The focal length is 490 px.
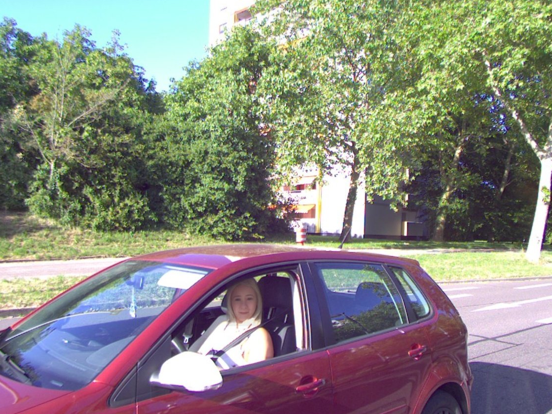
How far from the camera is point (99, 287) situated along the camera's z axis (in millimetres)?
2890

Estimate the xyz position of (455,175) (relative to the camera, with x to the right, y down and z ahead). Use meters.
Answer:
(12.96, -2.16, 36.25)

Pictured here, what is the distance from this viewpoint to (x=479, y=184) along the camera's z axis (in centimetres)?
4169

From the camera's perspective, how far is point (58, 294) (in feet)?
9.55

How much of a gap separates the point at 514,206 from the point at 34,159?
37.3 m

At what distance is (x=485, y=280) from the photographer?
17164mm

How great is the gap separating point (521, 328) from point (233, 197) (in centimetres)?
1542

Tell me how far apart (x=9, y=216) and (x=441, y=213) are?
28521 millimetres

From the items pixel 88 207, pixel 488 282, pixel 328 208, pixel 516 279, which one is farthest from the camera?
pixel 328 208

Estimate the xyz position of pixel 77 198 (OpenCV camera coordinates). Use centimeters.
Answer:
(-798, -33, 1944)

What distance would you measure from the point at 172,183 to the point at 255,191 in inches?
160

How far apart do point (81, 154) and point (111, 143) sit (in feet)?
4.13

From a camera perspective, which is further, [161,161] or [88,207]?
[161,161]

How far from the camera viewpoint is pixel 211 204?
22426 mm

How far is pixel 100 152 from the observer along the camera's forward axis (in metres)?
21.0

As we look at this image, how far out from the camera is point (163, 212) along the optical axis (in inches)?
856

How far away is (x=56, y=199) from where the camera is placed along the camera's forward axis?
62.4 feet

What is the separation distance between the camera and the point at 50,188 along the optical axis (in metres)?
19.0

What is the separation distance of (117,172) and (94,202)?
59.7 inches

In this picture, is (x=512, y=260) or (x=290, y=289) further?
(x=512, y=260)

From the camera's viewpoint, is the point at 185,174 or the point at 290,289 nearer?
the point at 290,289

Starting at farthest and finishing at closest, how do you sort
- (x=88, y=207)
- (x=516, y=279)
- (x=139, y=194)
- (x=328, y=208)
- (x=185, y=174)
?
1. (x=328, y=208)
2. (x=185, y=174)
3. (x=139, y=194)
4. (x=88, y=207)
5. (x=516, y=279)

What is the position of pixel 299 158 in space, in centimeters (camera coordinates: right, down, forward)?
(101, -211, 2250)
